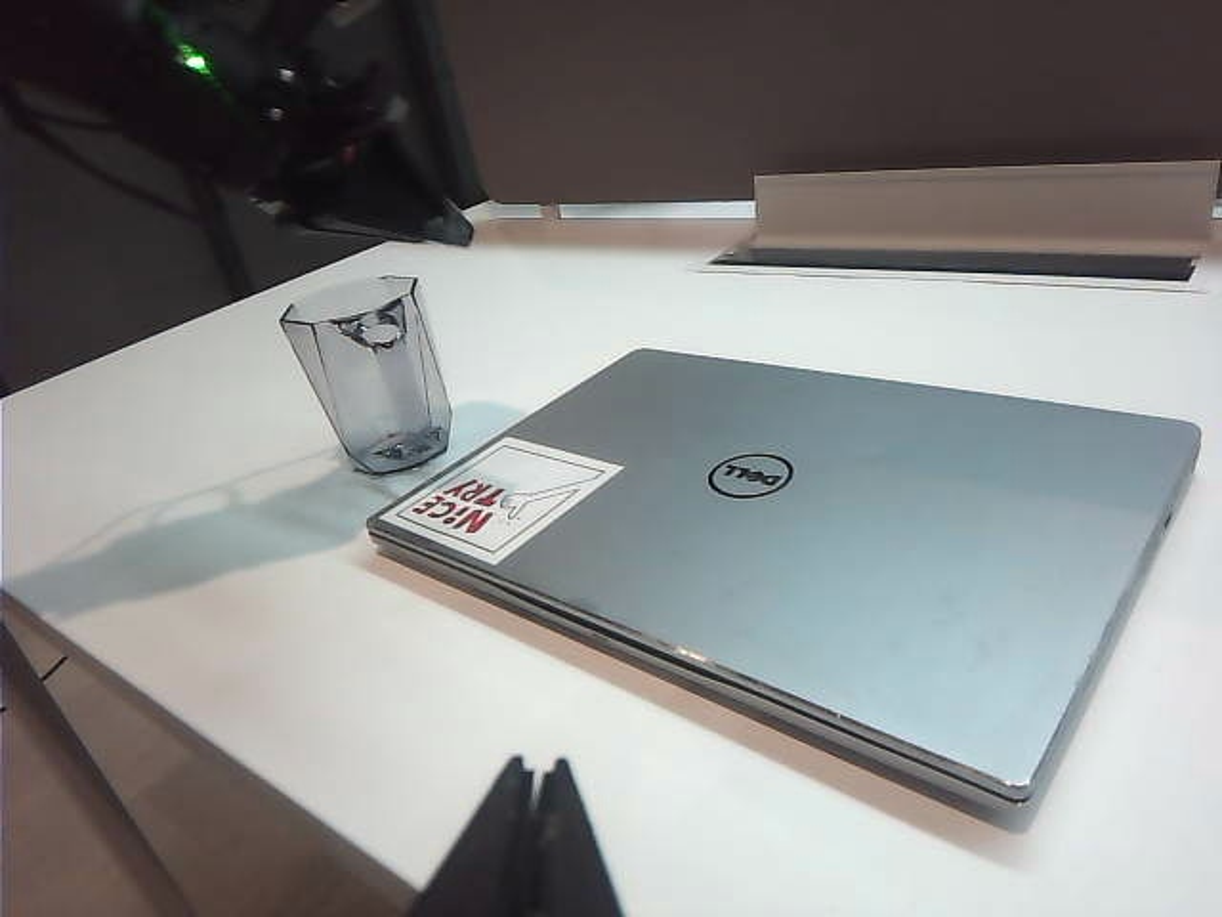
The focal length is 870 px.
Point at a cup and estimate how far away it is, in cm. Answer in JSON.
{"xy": [358, 333], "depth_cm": 47.3}
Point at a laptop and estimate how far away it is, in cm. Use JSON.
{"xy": [892, 568], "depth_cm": 33.2}
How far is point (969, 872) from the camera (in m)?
0.242
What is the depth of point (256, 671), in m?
0.381
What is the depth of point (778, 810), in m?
0.271
